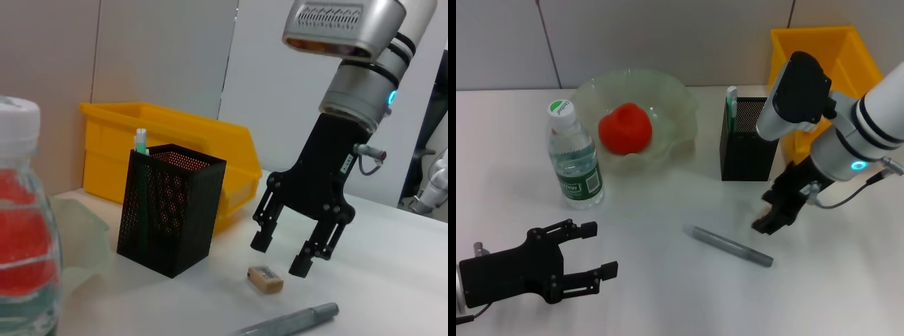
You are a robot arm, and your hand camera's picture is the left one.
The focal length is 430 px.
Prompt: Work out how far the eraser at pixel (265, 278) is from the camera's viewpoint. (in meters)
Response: 0.412

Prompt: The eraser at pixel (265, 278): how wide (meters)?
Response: 0.022

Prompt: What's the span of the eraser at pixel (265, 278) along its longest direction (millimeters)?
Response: 35

